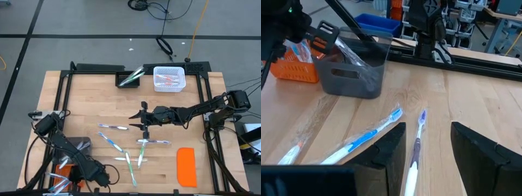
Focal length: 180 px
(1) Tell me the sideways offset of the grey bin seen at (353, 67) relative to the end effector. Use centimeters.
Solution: Left: 11.8 cm
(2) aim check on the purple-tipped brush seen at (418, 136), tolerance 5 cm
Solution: No
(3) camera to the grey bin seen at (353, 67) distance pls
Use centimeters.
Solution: 32.0 cm
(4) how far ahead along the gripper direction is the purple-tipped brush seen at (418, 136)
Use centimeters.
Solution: 17.3 cm
